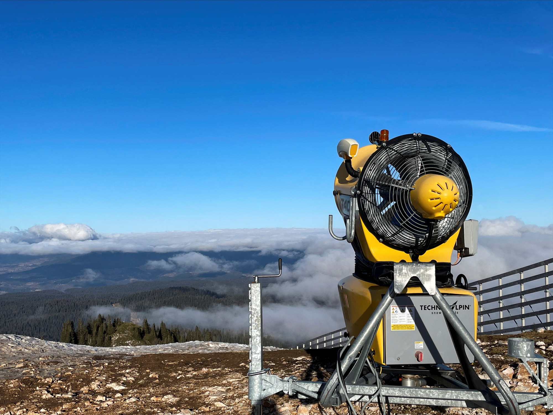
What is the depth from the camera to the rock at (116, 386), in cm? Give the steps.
Edge pixels: (107, 384), (124, 388)
True size across the view ≈ 34.6 cm
Size in pixels = √((124 − 107)² + (388 − 384)²) = 17 px
Focal length ≈ 440 px
Depth = focal length × true size ÷ size in pixels = 440 × 34.6 ÷ 17 = 895.5 cm
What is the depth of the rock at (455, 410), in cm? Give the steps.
Edge pixels: (445, 408), (465, 409)
True size across the view ≈ 27.2 cm
Size in pixels = √((465 − 445)² + (409 − 408)²) = 20 px
Depth = focal length × true size ÷ size in pixels = 440 × 27.2 ÷ 20 = 598.4 cm
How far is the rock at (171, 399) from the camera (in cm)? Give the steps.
Edge pixels: (162, 397), (179, 399)
True size across the view ≈ 29.2 cm
Size in pixels = √((179 − 162)² + (399 − 397)²) = 17 px
Depth = focal length × true size ÷ size in pixels = 440 × 29.2 ÷ 17 = 755.8 cm
